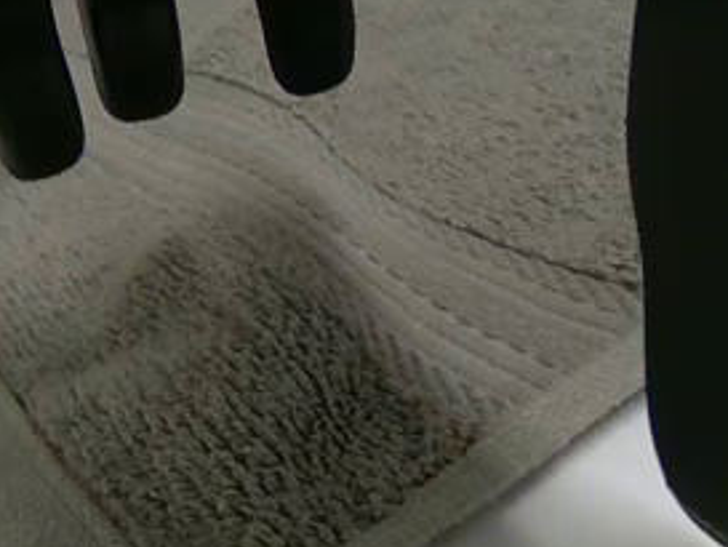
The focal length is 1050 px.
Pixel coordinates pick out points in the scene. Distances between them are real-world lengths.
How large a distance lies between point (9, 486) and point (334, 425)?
5.5 cm

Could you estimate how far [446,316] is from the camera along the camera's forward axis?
0.589ft

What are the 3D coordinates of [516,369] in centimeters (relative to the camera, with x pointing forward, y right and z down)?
(16.3, 2.3, 1.5)

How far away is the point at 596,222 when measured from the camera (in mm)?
197

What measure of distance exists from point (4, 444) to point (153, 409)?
1.10 inches

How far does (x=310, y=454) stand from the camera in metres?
0.16

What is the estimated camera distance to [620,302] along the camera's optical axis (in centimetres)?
17.3

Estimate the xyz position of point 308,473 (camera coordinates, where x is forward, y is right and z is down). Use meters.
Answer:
(0.152, -0.008, 0.029)

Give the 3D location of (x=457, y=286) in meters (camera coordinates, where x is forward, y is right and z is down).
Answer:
(0.187, 0.016, 0.003)

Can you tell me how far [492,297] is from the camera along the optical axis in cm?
18.2

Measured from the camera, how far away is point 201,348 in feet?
0.62

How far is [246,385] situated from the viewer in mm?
175

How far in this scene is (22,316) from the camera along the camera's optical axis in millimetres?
214

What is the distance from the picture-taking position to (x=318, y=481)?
5.92 inches
